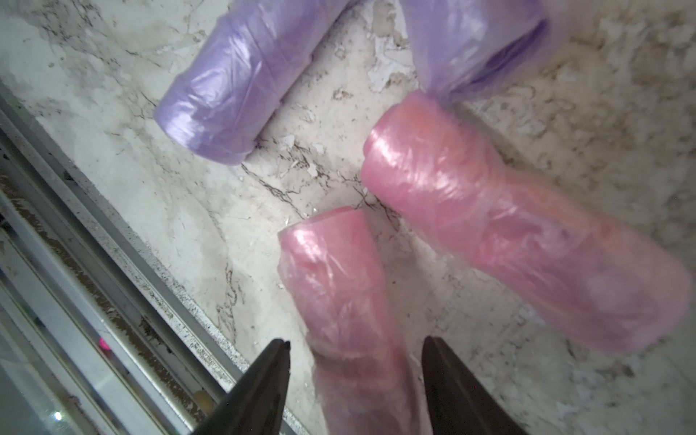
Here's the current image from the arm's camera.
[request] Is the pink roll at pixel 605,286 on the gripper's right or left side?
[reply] My answer: right.
